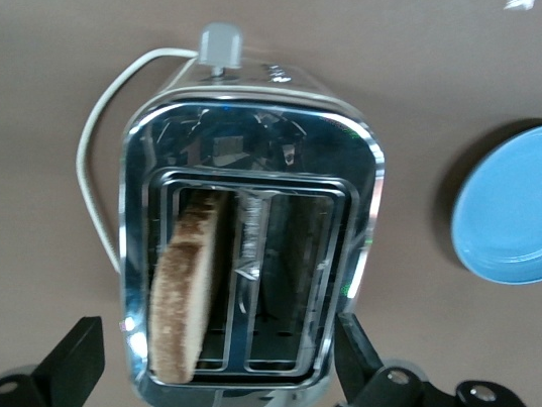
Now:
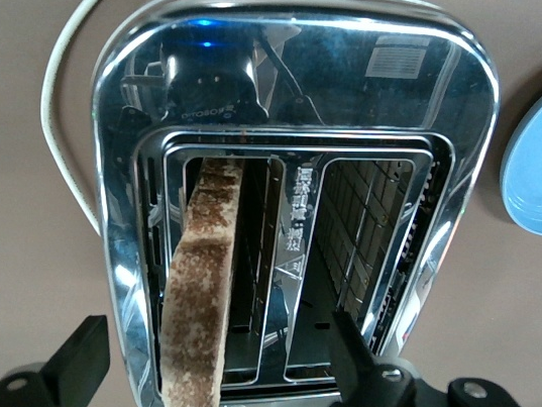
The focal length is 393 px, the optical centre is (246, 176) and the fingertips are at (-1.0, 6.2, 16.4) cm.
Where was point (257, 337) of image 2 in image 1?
[226, 331]
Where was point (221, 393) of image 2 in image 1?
[196, 373]
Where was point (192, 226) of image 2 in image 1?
[179, 233]
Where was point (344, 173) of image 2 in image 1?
[297, 208]
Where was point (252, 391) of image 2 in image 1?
[221, 378]
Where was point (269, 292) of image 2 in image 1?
[234, 291]
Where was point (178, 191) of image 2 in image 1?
[172, 210]
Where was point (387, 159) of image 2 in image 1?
[312, 195]
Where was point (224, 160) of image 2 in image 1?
[206, 194]
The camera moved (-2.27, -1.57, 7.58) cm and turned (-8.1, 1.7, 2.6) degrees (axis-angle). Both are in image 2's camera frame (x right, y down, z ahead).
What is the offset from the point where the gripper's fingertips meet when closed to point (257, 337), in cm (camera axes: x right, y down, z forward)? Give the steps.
Match in image 1: (226, 331)
Lens distortion: small
Corrected for the turn = (226, 331) rotated by (8.1, -1.7, -2.6) degrees = (221, 271)
Disparity in y = 271 - 337 = -66 px
Pixels from centre = 271 - 176 = 95 px
Depth = (focal length * move down - pixels from centre * move ahead) / disparity = (393 * (-1.57) - 95 * 7.58) / (-66) = (-617.01 - 720.1) / (-66) = -1337.11 / (-66) = 20.3 cm
Right of the camera = (x - centre x) * depth / focal length = (257 - 246) * 20.3 / 393 = 0.6 cm
Down from the camera = (y - centre y) * depth / focal length = (337 - 176) * 20.3 / 393 = 8.3 cm
Offset = (right, down, depth) - fingertips = (0.6, 8.3, 20.3) - (-1.0, 6.2, 16.4) = (1.6, 2.1, 3.9) cm
Between the fingers? no
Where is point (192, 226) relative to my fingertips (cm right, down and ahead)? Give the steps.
Match in image 1: (179, 233)
Lens distortion: small
Corrected for the turn = (179, 233) rotated by (8.1, -1.7, -2.6) degrees = (169, 180)
Disparity in y = 180 - 226 = -46 px
Pixels from centre = 180 - 176 = 4 px
Depth = (focal length * move down - pixels from centre * move ahead) / disparity = (393 * (-1.57) - 4 * 7.58) / (-46) = (-617.01 - 30.32) / (-46) = -647.33 / (-46) = 14.1 cm
Right of the camera = (x - centre x) * depth / focal length = (192 - 246) * 14.1 / 393 = -1.9 cm
Down from the camera = (y - centre y) * depth / focal length = (226 - 176) * 14.1 / 393 = 1.8 cm
Offset = (right, down, depth) - fingertips = (-1.9, 1.8, 14.1) - (-1.0, 6.2, 16.4) = (-0.9, -4.4, -2.3) cm
Between the fingers? no
